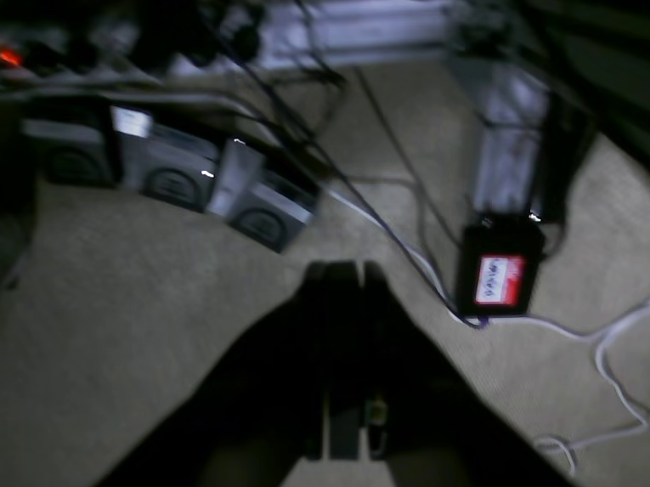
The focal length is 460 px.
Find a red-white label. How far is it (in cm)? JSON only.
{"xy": [500, 274], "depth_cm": 60.5}
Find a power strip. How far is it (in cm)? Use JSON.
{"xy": [65, 61], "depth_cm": 45.9}
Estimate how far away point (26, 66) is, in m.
0.463
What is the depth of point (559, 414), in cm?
90.1
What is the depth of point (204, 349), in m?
0.787
